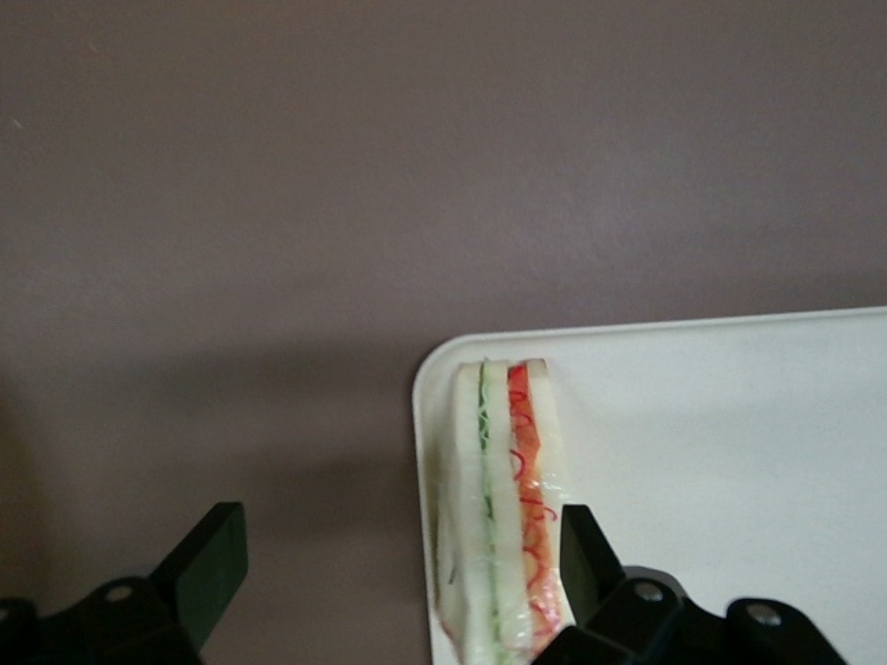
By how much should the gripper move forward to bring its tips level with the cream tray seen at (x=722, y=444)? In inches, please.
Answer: 5.3 in
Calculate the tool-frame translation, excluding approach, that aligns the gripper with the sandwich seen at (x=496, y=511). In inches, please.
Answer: right 1.4 in, down 1.4 in
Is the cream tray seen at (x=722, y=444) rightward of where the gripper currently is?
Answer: yes
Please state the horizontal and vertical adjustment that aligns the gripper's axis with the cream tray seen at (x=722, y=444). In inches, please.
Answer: right 6.6 in, down 1.2 in
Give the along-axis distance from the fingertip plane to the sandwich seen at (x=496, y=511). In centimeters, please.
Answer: 6.8 cm
